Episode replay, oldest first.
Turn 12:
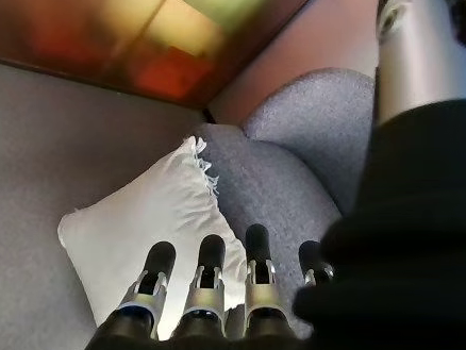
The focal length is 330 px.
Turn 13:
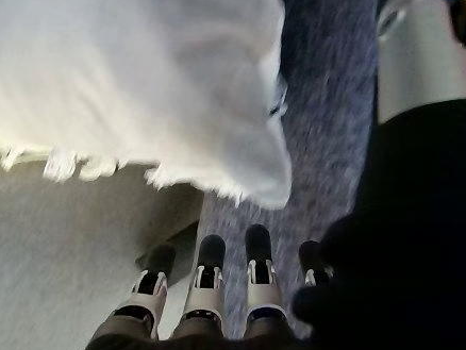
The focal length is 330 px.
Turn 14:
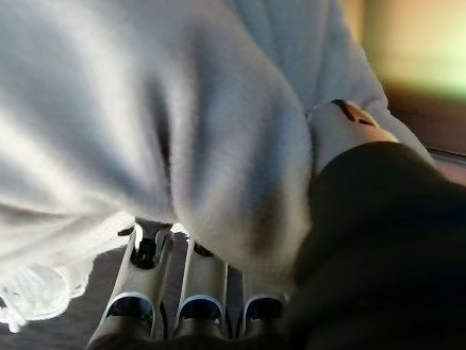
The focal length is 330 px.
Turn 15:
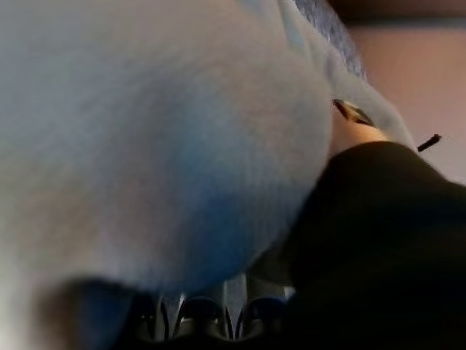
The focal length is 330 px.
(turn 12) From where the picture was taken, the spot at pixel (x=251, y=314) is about 11 cm away.
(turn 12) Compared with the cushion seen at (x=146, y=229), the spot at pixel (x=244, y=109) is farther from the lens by 98 cm.
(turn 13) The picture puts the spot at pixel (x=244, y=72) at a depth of 14 cm.
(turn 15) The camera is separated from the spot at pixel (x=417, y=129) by 68 cm.
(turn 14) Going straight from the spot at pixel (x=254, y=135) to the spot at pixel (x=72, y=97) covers 4 cm.
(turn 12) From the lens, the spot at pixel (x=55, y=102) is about 104 cm away.
